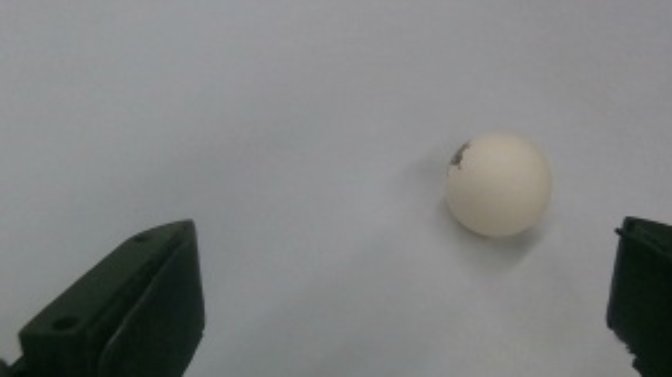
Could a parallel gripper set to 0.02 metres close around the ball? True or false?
False.

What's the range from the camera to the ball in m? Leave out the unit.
0.179

